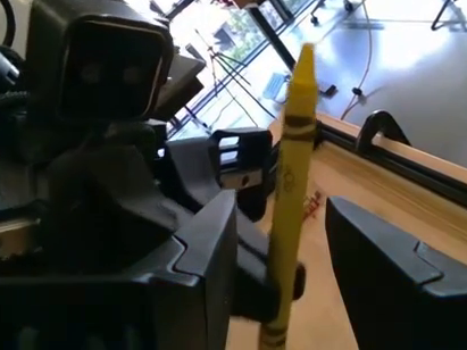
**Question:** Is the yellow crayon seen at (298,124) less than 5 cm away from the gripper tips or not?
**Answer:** Yes

